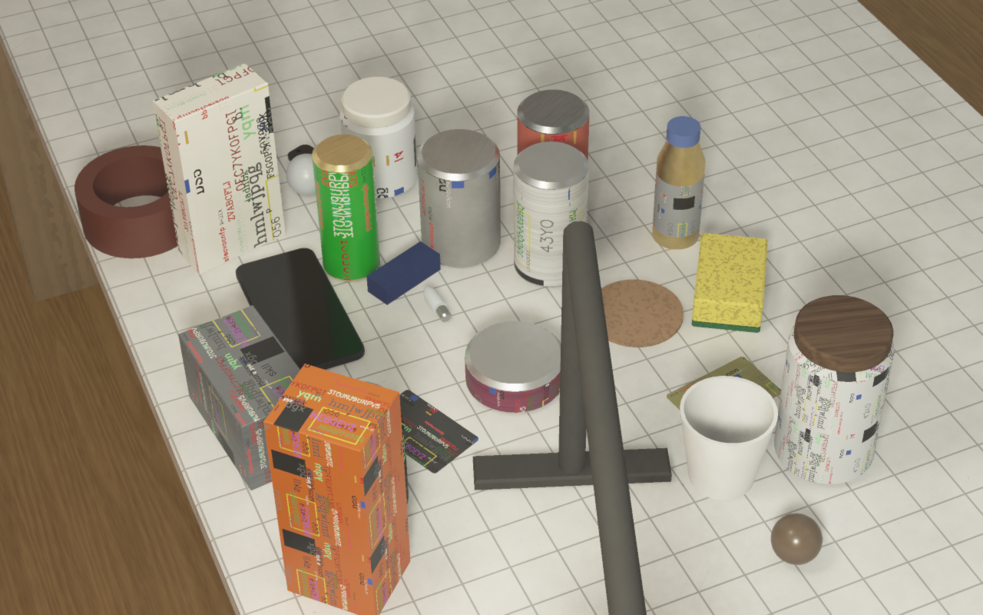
the depth at the jar located at column 384, row 129? Write numbers in words. Five feet
Depth reading at the bottle located at column 679, row 185? Write numbers in words. Five feet
The coaster located at column 640, row 313 — depth? Write numbers in words. Five feet
